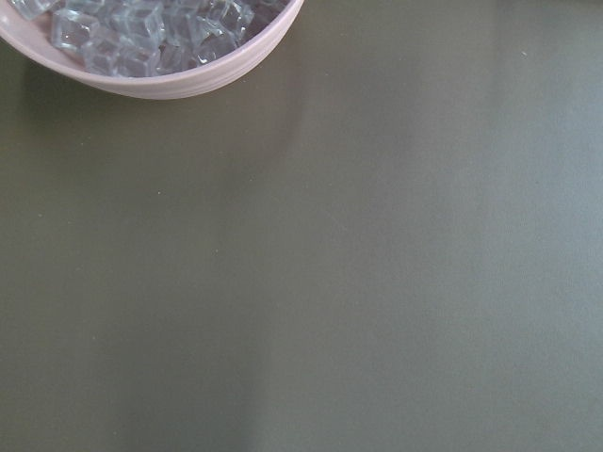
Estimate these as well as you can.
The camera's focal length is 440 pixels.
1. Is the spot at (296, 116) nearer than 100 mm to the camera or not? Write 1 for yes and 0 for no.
0
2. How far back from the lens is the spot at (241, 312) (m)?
About 0.301 m.
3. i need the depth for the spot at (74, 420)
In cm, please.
About 29.3 cm.
